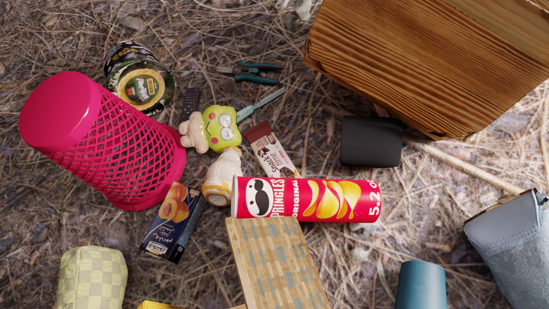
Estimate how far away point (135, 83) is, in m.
0.748
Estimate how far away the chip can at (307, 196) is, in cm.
60.1
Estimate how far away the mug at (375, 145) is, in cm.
66.7
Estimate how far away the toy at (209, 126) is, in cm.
73.7
